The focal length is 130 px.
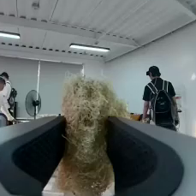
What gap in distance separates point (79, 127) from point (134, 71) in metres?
4.089

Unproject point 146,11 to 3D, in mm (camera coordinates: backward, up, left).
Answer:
(-2091, 1638, -1026)

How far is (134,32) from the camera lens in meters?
3.040

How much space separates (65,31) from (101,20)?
0.846 m

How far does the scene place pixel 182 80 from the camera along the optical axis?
2.728 metres

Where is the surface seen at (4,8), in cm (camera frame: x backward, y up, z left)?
(-164.7, 155.7, 178.5)

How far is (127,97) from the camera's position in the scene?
4.325 m

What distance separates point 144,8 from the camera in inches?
77.76

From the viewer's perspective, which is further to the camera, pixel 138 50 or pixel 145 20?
pixel 138 50

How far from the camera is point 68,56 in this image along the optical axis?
4.453 metres

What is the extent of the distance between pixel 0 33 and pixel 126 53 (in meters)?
3.754

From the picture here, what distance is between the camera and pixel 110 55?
4687mm

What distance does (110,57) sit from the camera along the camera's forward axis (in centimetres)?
476.0

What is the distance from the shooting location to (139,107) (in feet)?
12.887

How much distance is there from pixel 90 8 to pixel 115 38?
54.25 inches

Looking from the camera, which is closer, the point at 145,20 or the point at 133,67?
the point at 145,20

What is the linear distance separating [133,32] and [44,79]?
10.560 ft

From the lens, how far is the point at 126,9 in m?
2.033

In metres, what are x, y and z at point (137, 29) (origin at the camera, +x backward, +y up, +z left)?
(-2.850, 1.648, -1.031)

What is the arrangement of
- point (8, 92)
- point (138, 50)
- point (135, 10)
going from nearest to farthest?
1. point (135, 10)
2. point (8, 92)
3. point (138, 50)

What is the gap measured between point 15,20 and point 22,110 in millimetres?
2855

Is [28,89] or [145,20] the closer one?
[145,20]

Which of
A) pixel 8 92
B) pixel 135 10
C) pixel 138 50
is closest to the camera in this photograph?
pixel 135 10
